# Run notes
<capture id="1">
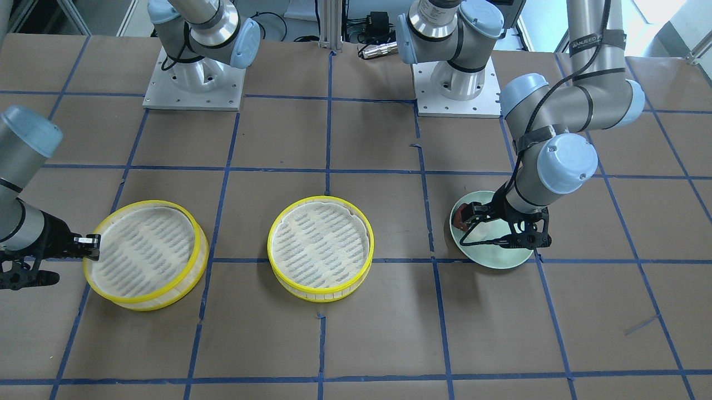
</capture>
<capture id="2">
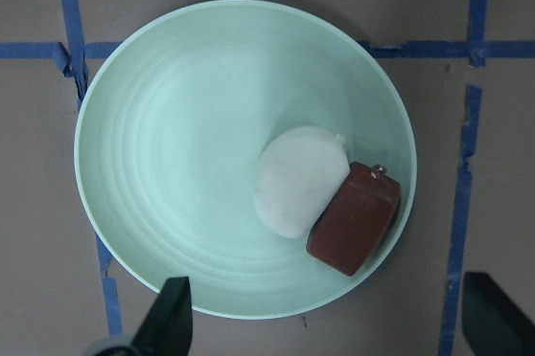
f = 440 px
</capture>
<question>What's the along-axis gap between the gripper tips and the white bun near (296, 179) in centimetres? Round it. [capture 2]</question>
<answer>10cm.</answer>
